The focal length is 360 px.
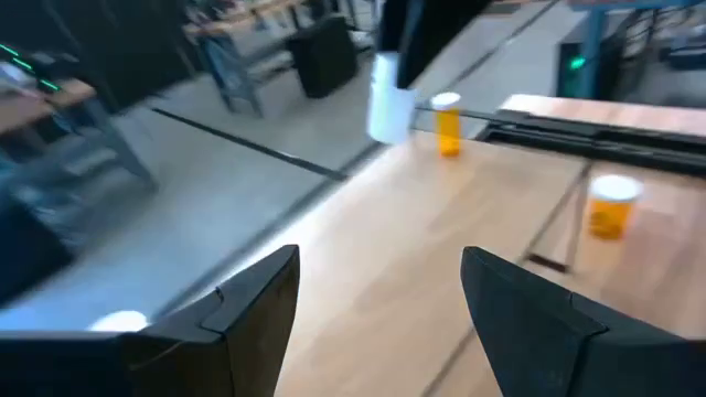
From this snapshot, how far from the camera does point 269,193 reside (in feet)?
7.372

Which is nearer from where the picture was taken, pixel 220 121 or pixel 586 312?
pixel 586 312

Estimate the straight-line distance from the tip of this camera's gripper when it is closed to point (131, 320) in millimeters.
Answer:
154

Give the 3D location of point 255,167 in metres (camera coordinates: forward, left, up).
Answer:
(2.556, 0.715, 0.247)

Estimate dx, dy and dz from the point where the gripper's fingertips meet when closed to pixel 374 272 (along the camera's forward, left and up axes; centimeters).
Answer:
(17.4, -0.5, -3.8)

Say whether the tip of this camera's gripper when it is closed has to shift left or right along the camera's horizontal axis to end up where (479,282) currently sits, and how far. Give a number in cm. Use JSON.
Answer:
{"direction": "right", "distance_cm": 2.3}

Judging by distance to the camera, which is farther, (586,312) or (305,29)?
(305,29)

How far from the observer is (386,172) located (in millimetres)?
389

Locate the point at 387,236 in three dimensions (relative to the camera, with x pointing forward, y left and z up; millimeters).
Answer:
(311, -28, -30)

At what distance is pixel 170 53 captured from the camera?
393.1 cm

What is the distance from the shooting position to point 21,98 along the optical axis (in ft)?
7.019

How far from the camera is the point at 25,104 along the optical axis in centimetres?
206.6

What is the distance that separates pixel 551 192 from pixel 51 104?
270.4 centimetres

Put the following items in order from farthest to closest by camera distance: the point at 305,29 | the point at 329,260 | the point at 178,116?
the point at 178,116
the point at 305,29
the point at 329,260

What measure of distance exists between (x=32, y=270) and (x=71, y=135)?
0.916 meters

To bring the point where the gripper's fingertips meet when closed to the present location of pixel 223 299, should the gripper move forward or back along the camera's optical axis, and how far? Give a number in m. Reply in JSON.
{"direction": "back", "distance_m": 0.040}

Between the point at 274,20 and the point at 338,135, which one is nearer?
the point at 338,135

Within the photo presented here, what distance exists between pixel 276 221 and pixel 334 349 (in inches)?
71.37

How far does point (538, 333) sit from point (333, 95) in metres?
3.335

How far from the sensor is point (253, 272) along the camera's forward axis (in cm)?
8.4

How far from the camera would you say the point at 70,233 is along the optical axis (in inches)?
94.25

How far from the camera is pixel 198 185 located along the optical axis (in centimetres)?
256.5

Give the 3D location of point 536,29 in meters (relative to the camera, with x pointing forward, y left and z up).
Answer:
(3.348, -1.716, 1.632)

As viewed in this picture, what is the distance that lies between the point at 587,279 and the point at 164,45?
4562 mm

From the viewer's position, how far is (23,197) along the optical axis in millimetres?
2230

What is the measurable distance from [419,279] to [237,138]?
3042mm

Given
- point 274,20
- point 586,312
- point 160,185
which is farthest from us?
point 274,20
